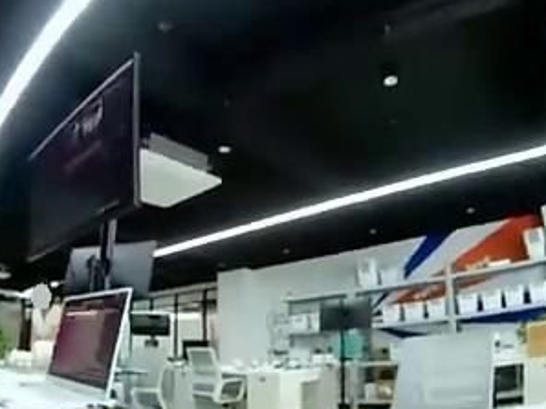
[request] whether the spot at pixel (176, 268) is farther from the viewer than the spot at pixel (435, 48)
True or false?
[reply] true
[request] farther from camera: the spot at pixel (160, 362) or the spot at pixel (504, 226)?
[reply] spot at pixel (504, 226)
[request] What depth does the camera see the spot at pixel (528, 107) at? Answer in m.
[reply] 2.88
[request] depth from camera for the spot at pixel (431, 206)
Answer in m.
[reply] 4.91
